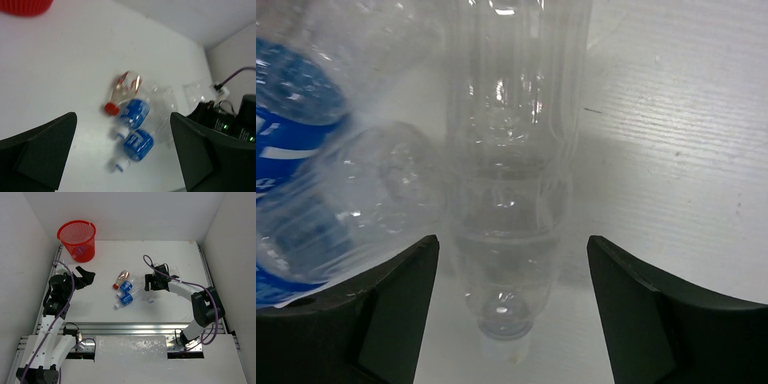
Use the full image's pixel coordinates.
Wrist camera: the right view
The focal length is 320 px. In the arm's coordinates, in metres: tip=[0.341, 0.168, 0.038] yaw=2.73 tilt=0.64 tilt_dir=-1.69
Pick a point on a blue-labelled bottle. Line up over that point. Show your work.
Blue-labelled bottle: at (288, 137)
Where the gripper would land: (530, 212)
Gap right in the image ≈ -0.120 m
Gap up in the image ≈ 0.049 m
Image right, in the arm's axes = (cos(yaw), sin(yaw)) = (cos(2.73), sin(2.73)) = (-0.916, 0.400)
Image up, in the arm's axes = (-sin(yaw), cos(yaw)) = (-0.400, -0.916)
Move = gap right × image right + gap up × image up = -0.120 × (-0.916, 0.400) + 0.049 × (-0.400, -0.916) = (0.090, -0.093) m
Goal = tip + move = (0.341, 0.168) + (0.090, -0.093) = (0.431, 0.075) m
Length of the move = √(0.090² + (-0.093)²) = 0.129 m
Lined up to begin with (within 0.02 m)? 0.129 ≥ 0.02, so no
